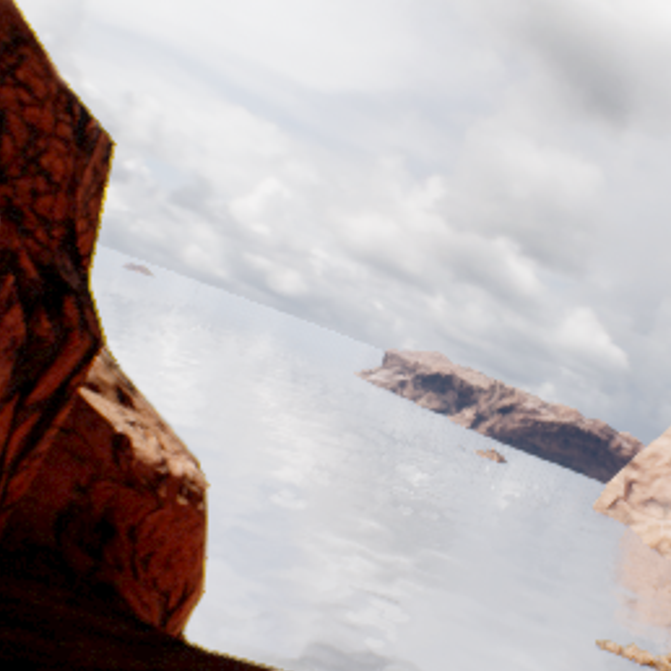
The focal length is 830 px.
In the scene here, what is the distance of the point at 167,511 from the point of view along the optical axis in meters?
19.8

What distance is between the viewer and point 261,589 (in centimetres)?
6102

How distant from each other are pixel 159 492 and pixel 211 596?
39.5 meters

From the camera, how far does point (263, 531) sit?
244 ft

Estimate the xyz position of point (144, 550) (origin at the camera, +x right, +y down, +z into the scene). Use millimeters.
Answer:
(-4016, 4804, 19614)

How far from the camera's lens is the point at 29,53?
13.4 metres

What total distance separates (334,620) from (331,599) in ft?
12.7

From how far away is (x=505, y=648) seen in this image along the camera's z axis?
6446cm

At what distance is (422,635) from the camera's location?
61.7m

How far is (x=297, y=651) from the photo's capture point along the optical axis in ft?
172

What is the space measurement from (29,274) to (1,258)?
139cm

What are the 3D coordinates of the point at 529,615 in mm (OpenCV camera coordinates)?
(18464, 26087, 75312)

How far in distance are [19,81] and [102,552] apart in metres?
9.84

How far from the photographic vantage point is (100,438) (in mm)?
19362

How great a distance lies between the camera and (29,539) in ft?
54.1

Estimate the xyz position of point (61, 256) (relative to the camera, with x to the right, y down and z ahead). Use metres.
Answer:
(-3.77, -1.13, 12.89)

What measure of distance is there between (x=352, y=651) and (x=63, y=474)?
41966mm
